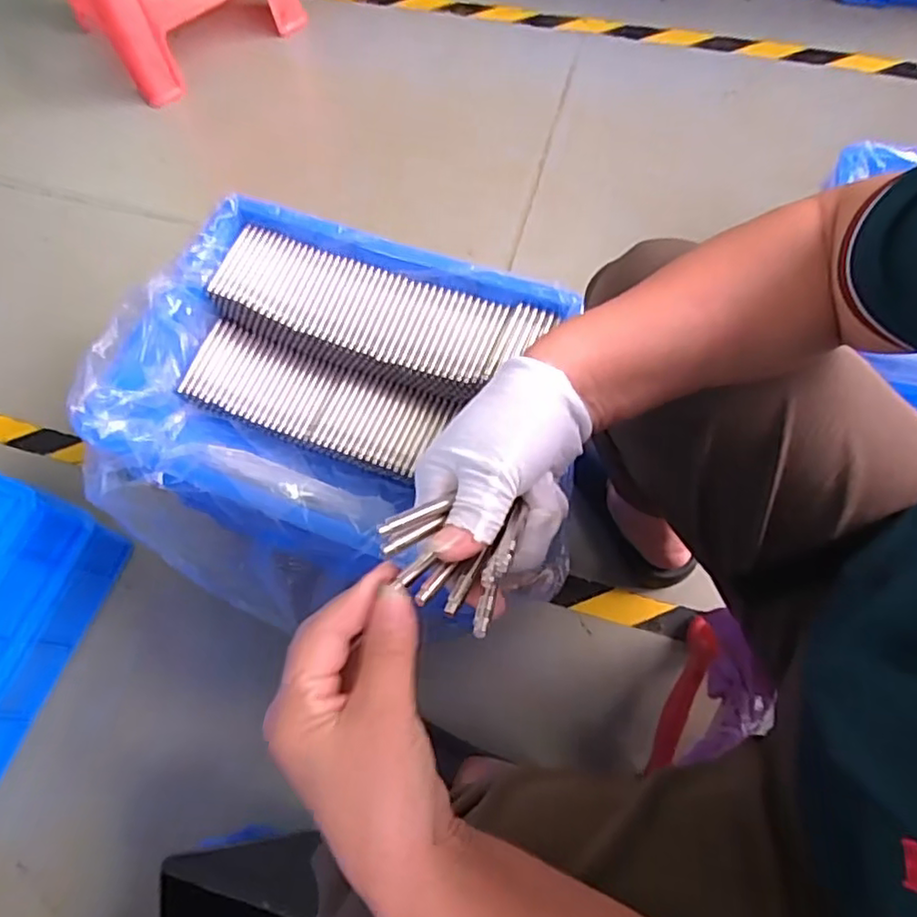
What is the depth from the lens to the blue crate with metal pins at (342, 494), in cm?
64.8
